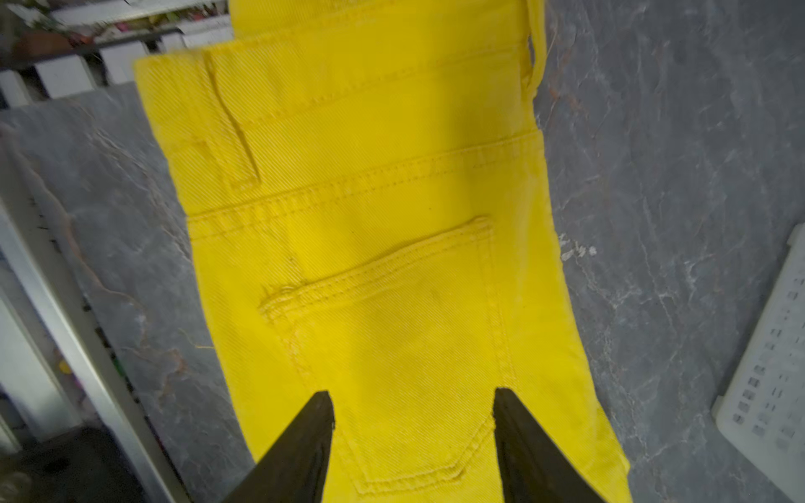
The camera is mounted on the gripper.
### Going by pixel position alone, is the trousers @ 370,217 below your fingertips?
No

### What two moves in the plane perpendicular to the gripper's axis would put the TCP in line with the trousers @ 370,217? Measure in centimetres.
1.8 cm left, then 3.3 cm up

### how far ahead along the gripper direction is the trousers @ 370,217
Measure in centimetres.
8.0 cm

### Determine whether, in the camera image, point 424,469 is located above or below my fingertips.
Below

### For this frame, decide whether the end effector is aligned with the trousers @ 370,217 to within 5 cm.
Yes

